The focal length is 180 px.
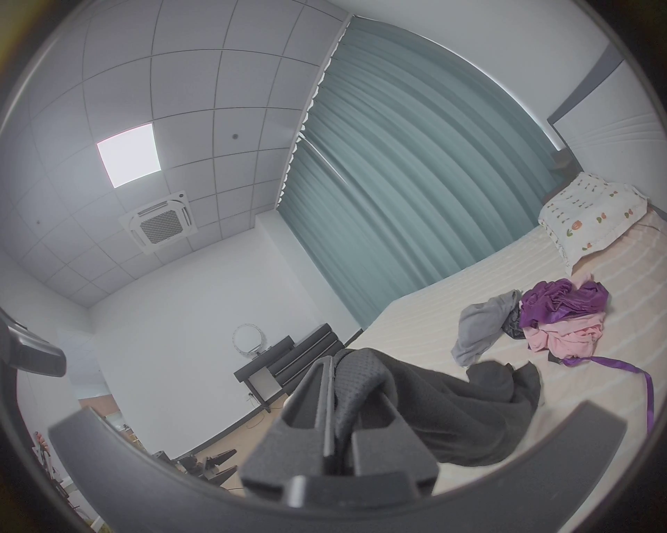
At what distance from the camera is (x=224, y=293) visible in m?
2.774

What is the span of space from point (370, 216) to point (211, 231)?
2.654m

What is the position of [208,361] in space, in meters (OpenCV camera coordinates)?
(-1.922, 1.460, 2.232)

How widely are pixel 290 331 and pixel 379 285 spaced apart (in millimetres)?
1697

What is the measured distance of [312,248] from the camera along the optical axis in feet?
10.233

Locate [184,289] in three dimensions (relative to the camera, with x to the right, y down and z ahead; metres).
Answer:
(-2.519, 0.376, 2.503)

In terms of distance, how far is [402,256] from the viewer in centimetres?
192.3

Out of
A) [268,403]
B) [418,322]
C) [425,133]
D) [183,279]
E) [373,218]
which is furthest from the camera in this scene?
[183,279]

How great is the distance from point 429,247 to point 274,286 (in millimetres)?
2586

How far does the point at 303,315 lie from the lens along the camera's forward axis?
124.02 inches

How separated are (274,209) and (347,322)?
2582 mm

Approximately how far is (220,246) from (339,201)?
2420mm

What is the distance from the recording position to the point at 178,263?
8.539ft

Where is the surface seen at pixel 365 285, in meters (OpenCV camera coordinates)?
(0.468, 0.271, 2.573)

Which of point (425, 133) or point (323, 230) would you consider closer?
point (425, 133)

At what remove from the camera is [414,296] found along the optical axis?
1.529 meters

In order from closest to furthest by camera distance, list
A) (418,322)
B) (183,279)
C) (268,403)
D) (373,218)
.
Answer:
1. (418,322)
2. (373,218)
3. (268,403)
4. (183,279)

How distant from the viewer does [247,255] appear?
3.210 metres

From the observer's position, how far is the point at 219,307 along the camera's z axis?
2651mm

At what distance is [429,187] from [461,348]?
141.2 cm

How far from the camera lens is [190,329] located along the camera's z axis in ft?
7.585

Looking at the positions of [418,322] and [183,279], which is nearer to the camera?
[418,322]
